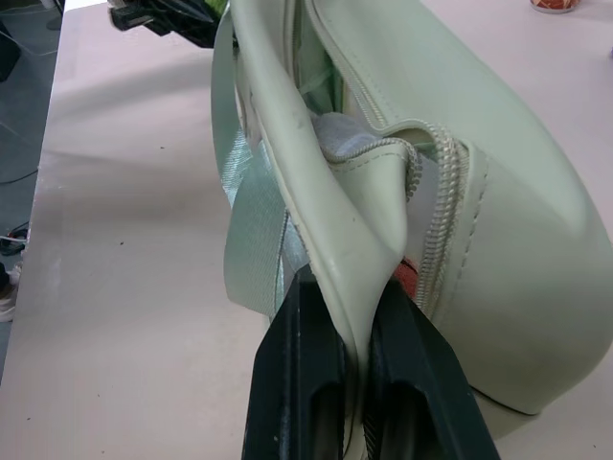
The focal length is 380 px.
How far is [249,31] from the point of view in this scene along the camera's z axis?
4.07 inches

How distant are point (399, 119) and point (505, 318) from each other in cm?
5.3

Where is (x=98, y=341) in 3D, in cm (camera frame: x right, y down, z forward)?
(-12.1, 6.7, 22.4)

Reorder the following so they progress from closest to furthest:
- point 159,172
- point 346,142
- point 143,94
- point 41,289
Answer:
point 346,142 → point 41,289 → point 159,172 → point 143,94

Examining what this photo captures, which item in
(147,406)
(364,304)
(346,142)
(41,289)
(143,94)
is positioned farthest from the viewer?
(143,94)

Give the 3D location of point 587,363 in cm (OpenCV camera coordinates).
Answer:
(6.9, 3.2, 9.0)

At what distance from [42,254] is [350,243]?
28.2cm

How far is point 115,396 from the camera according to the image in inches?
8.00

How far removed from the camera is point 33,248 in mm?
274

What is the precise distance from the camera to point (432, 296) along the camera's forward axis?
0.08m

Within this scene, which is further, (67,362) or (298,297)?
(67,362)

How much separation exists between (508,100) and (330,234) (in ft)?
0.22

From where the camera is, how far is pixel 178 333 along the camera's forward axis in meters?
0.22

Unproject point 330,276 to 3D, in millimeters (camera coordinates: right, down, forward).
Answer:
(5, 8, 65)

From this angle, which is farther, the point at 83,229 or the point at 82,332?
the point at 83,229

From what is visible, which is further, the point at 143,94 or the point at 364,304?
the point at 143,94

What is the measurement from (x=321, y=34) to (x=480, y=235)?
78 mm

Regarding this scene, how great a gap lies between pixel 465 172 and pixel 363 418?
0.05 meters

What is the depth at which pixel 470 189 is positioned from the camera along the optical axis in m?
0.08

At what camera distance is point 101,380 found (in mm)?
209

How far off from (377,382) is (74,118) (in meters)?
0.42

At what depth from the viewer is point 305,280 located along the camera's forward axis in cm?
7.4

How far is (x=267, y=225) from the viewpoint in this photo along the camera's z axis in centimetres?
12.4
